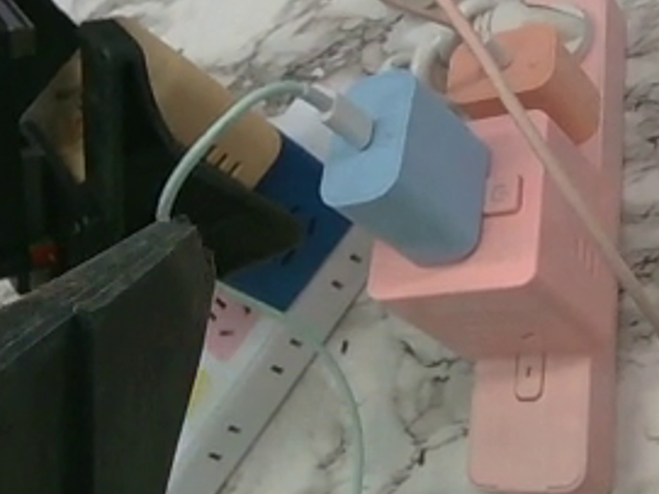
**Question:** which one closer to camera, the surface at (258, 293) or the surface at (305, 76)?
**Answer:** The surface at (258, 293).

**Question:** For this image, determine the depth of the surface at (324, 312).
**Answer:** 16.2 in.

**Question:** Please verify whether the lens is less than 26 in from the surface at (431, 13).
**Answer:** Yes.

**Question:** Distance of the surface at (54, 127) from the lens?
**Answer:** 11.9 in.

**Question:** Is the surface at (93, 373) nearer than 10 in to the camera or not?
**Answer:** Yes.

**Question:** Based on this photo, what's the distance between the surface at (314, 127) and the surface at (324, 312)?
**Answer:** 3.1 in.

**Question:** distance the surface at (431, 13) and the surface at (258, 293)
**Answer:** 6.3 in.

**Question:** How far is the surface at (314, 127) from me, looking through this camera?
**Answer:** 16.3 in.

